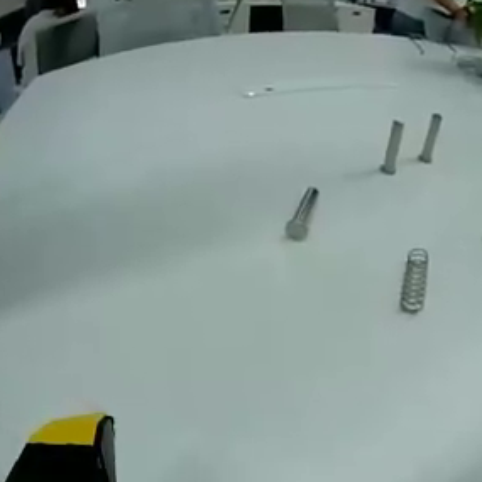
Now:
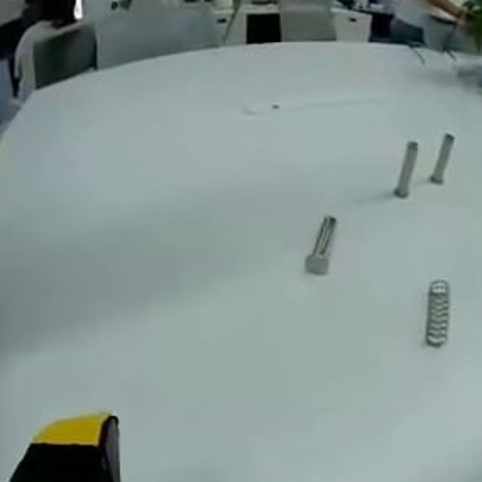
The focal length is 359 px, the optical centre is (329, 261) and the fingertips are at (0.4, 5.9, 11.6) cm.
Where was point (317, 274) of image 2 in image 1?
[296, 240]
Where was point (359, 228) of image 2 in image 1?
[342, 200]
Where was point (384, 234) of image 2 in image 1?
[369, 207]
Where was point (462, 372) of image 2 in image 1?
[438, 340]
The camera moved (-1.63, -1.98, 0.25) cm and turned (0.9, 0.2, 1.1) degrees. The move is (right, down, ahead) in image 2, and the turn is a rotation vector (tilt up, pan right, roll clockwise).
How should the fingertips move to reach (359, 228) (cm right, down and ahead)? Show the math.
In image 1: (342, 200)
Lens distortion: small
Corrected for the turn = (342, 200) rotated by (-0.9, -0.2, -1.1) degrees = (340, 206)
Shift in y = 206 - 228 = -22 px
Pixels from centre = 206 - 261 = -55 px
Depth = (focal length × move down - pixels from centre × move ahead) / shift = (359 × (-1.98) - (-55) × 0.25) / (-22) = (-710.82 - (-13.75)) / (-22) = -697.07 / (-22) = 31.7 cm
Right of the camera = (x - centre x) × depth / focal length = (359 - 329) × 31.7 / 359 = 2.6 cm
Down from the camera = (y - centre y) × depth / focal length = (228 - 261) × 31.7 / 359 = -2.9 cm
From the fingertips = (right, down, depth) - fingertips = (2.6, -2.9, 31.7) - (0.4, 5.9, 11.6) = (2.2, -8.8, 20.1) cm
Would the fingertips close on that exact spot? no
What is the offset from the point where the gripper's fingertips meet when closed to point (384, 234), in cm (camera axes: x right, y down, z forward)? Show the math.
In image 1: (369, 207)
Lens distortion: small
Corrected for the turn = (369, 207) rotated by (-0.9, -0.2, -1.1) degrees = (367, 212)
Shift in y = 212 - 234 = -22 px
Pixels from centre = 212 - 261 = -49 px
Depth = (focal length × move down - pixels from centre × move ahead) / shift = (359 × (-1.98) - (-49) × 0.25) / (-22) = (-710.82 - (-12.25)) / (-22) = -698.57 / (-22) = 31.8 cm
Right of the camera = (x - centre x) × depth / focal length = (384 - 329) × 31.8 / 359 = 4.9 cm
Down from the camera = (y - centre y) × depth / focal length = (234 - 261) × 31.8 / 359 = -2.4 cm
From the fingertips = (right, down, depth) - fingertips = (4.9, -2.4, 31.8) - (0.4, 5.9, 11.6) = (4.5, -8.3, 20.2) cm
Would the fingertips close on that exact spot? no
